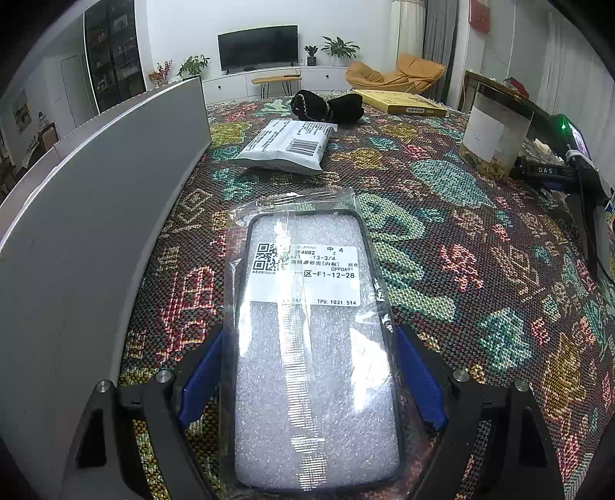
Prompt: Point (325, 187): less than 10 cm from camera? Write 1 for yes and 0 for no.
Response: 0

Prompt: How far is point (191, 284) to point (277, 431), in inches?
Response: 4 in

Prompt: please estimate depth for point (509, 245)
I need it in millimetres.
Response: 157 mm

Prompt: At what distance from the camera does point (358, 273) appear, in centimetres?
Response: 14 cm

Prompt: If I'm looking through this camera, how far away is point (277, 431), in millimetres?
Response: 82 mm

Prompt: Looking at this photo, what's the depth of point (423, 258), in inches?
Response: 6 in

